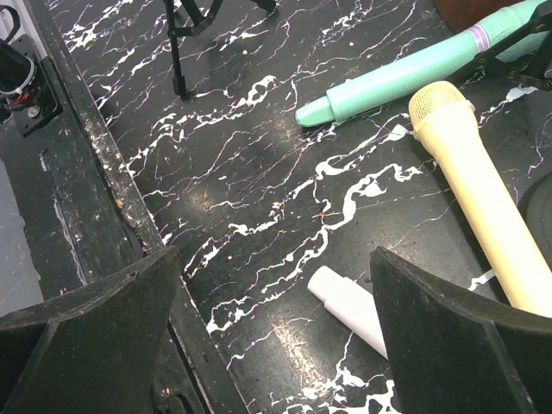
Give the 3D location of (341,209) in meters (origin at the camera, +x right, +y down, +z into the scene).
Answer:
(0.060, -0.001, 0.313)

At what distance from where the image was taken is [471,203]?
0.26 meters

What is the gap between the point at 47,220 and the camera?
1.351 feet

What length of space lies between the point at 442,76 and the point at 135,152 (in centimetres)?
34.0

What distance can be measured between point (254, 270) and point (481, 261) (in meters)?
0.19

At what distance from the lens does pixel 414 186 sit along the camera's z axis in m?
0.30

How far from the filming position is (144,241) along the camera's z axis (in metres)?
0.37

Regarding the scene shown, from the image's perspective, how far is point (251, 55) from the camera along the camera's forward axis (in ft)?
1.32

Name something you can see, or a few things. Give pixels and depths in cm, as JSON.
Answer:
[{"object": "white microphone", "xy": [348, 304], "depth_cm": 26.1}]

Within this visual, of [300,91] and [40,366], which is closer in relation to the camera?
[40,366]

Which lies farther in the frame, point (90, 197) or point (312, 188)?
point (90, 197)

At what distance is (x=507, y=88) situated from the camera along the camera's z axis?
30.4cm

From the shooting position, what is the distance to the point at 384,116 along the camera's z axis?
330mm

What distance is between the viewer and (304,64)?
37.6 cm

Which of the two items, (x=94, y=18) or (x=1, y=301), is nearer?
(x=1, y=301)

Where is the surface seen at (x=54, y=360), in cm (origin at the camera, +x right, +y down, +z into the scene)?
(-4.4, 3.0, 6.7)

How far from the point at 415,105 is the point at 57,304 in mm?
289

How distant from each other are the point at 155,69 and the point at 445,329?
46.3cm
